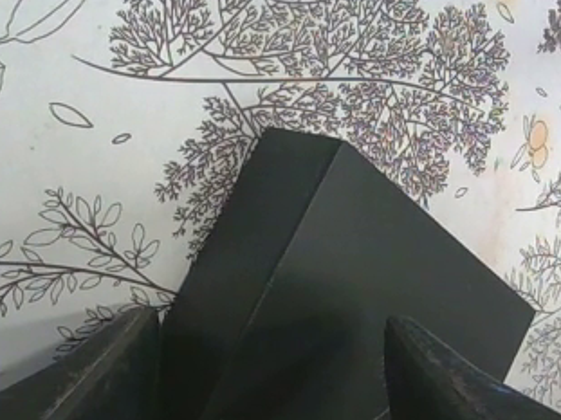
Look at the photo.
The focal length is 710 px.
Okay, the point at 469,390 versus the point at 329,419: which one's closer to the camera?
the point at 469,390
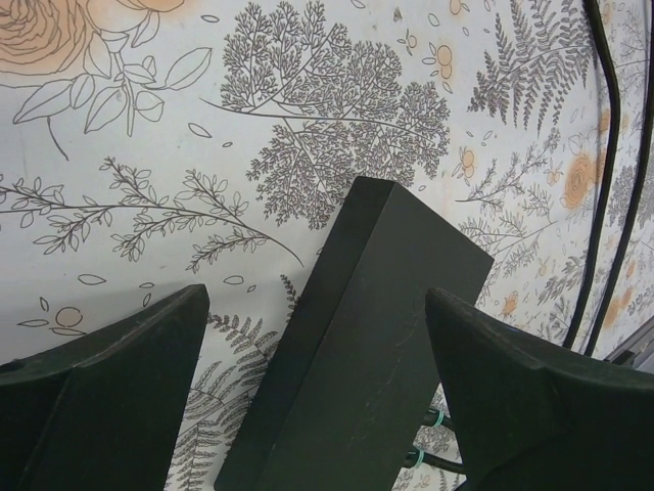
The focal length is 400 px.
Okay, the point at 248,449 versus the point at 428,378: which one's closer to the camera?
the point at 248,449
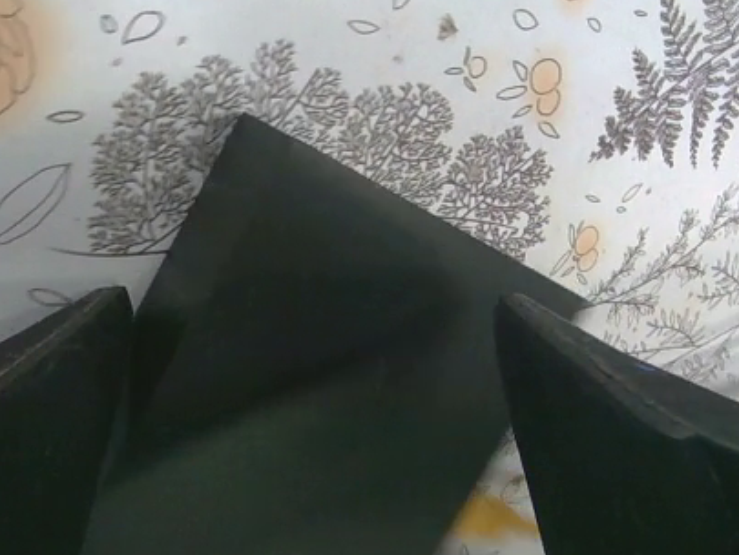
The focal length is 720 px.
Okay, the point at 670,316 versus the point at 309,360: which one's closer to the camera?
the point at 309,360
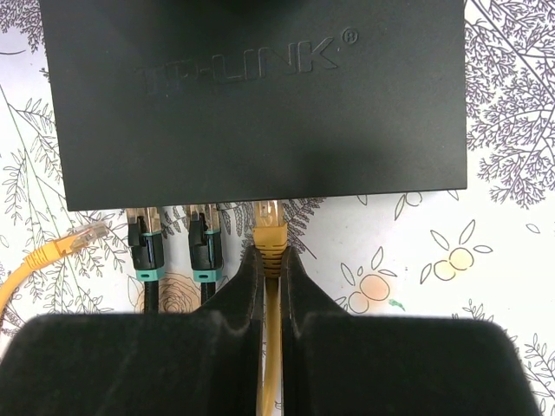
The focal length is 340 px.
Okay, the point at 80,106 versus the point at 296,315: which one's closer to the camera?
the point at 296,315
